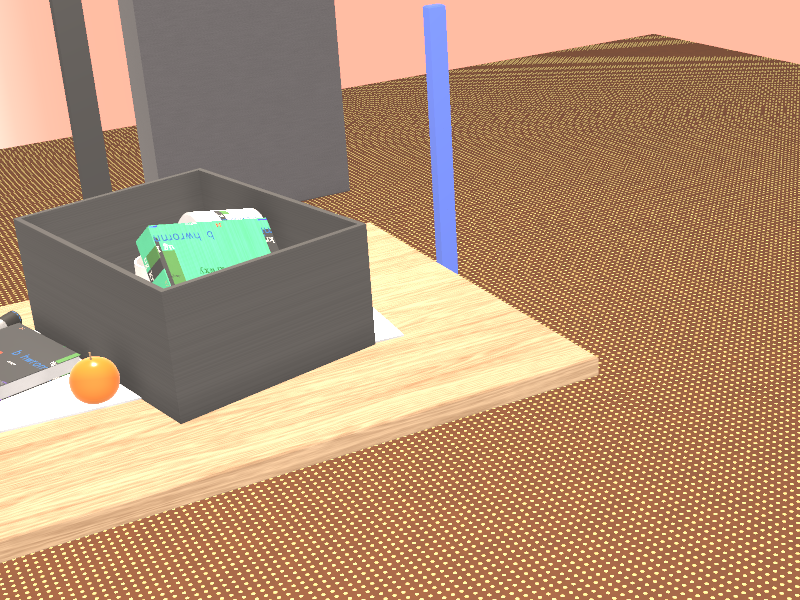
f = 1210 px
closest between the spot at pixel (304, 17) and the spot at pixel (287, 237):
The spot at pixel (287, 237)
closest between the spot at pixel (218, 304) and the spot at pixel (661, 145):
The spot at pixel (218, 304)
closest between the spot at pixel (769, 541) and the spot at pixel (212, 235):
The spot at pixel (212, 235)
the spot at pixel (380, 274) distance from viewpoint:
1.8 meters
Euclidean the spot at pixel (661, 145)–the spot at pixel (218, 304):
4.1 meters
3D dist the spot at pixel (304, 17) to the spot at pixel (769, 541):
2.8 meters
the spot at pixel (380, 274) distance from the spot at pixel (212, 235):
0.4 meters
